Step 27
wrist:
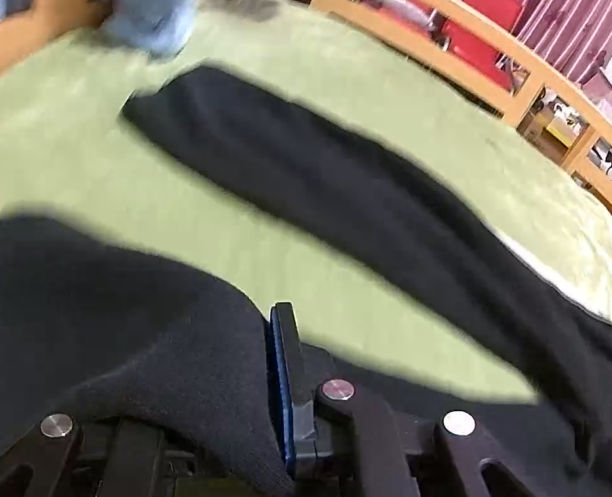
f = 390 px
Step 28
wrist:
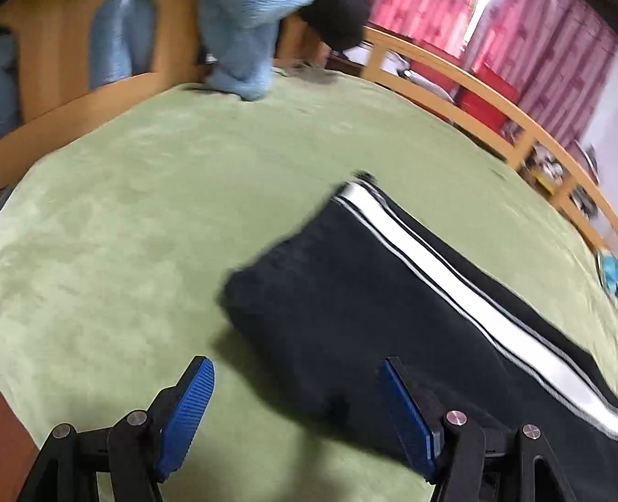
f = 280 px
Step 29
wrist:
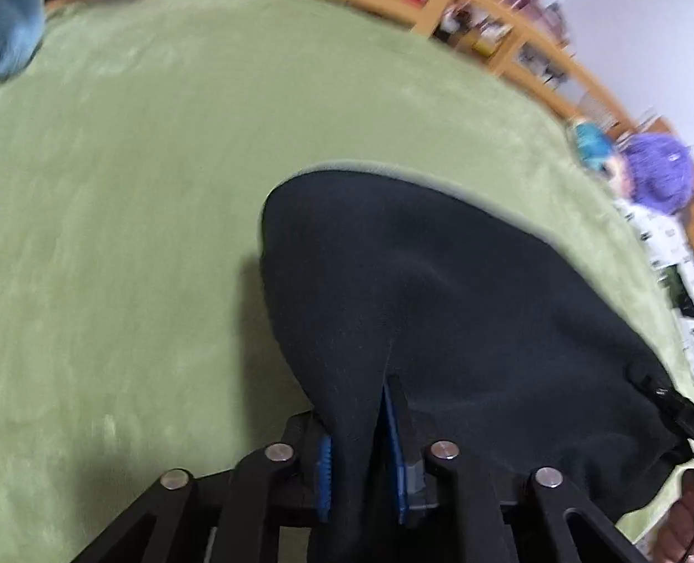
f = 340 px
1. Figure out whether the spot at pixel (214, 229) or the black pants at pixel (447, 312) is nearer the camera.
the black pants at pixel (447, 312)
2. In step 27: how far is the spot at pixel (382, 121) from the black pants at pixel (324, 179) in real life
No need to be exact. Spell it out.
thirty-one centimetres
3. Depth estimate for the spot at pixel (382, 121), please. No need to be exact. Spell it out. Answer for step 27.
sixty-six centimetres
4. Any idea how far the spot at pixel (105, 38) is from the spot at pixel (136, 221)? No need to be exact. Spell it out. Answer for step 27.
thirty-five centimetres
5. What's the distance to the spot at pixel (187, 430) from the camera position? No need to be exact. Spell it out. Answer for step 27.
seven centimetres
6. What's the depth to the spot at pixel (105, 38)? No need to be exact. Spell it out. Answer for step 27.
forty-five centimetres
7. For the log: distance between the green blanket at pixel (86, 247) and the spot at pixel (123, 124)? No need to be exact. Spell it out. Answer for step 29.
fifteen centimetres
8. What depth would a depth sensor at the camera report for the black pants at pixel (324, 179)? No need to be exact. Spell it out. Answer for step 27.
forty-one centimetres
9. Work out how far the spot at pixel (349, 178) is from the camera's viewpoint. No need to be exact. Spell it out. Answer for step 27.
forty-two centimetres
